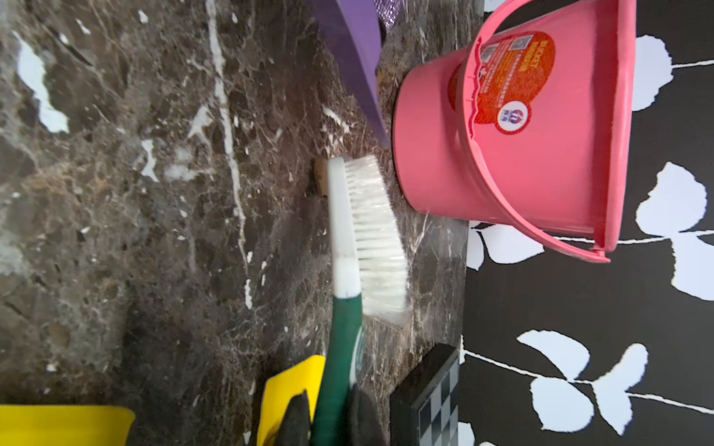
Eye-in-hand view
Operator: Where along the depth axis is pixel <670, 357>, counting from the camera? Tell me briefly.
Robot: 48.0 centimeters or so.
Operator: Give me the depth of pixel <479, 360>. Tell me briefly.
Robot: Roughly 59.9 centimeters.
Operator: If I'm looking through this camera, how far away is pixel <401, 271>? Tell me briefly.
Robot: Approximately 11.9 centimeters.
